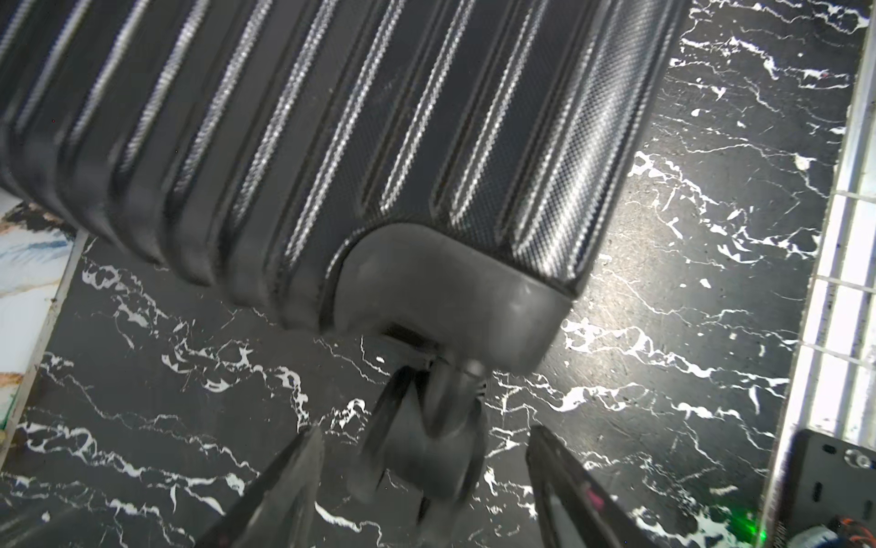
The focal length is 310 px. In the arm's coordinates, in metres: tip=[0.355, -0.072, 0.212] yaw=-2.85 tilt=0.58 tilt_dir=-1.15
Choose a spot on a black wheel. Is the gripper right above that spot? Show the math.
Black wheel: at (426, 455)
Where the gripper would land: (432, 430)
Offset right in the image ≈ -0.003 m
Offset up in the image ≈ -0.009 m
Image right, in the arm's axes = (cos(yaw), sin(yaw)) = (cos(-2.85), sin(-2.85)) = (-0.958, -0.287)
Image up, in the arm's axes = (-sin(yaw), cos(yaw)) = (0.287, -0.958)
Move = offset right × image right + offset up × image up = -0.003 × (-0.958, -0.287) + (-0.009) × (0.287, -0.958) = (0.000, 0.009) m
Target = tip + move = (0.355, -0.072) + (0.000, 0.009) = (0.355, -0.063) m
Length of the move = √(0.000² + 0.009²) = 0.009 m
Lined up (within 0.02 m)? 0.009 < 0.02, so yes
